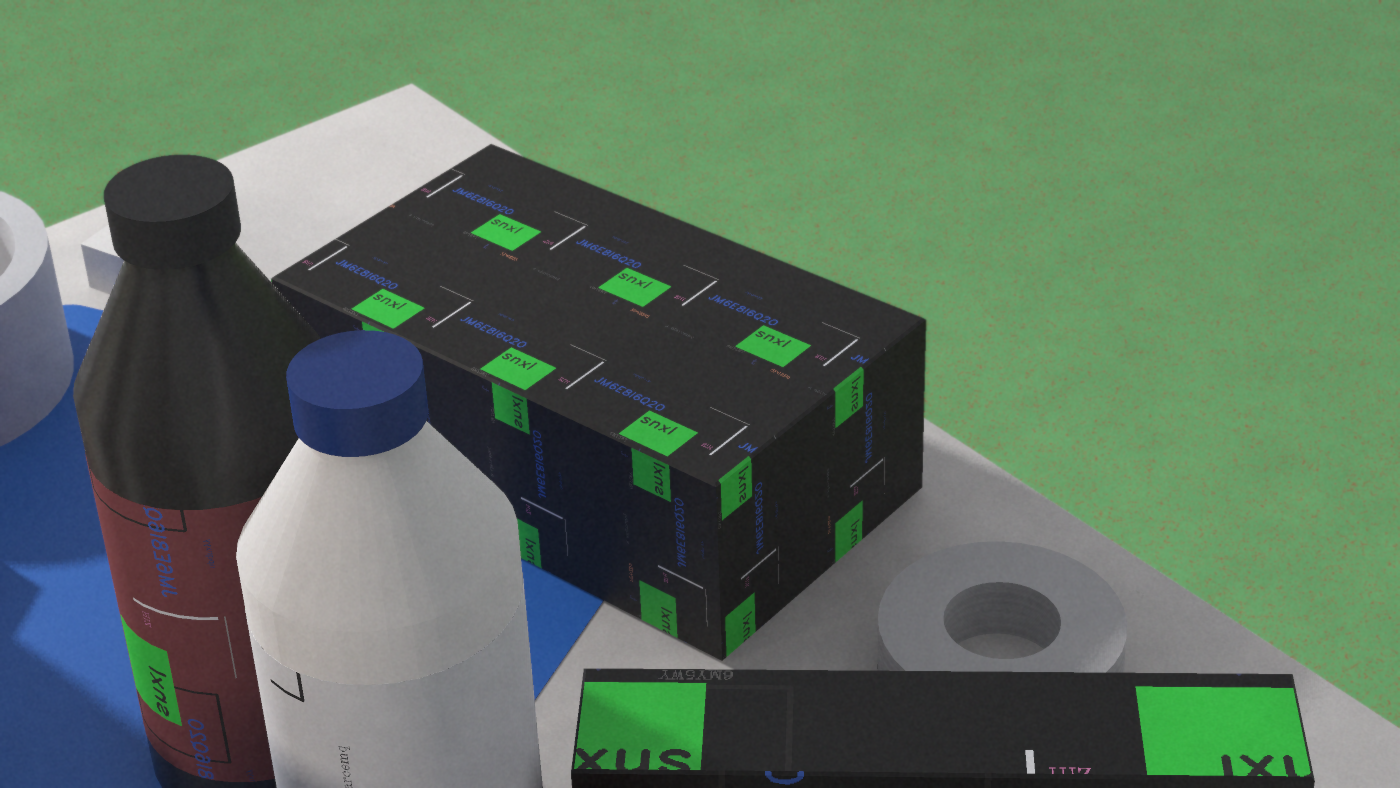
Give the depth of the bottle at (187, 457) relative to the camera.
60 centimeters
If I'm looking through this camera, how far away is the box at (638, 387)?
72 centimeters
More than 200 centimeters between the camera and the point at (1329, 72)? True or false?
true
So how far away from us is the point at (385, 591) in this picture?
57 centimeters
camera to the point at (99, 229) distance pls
92 centimeters
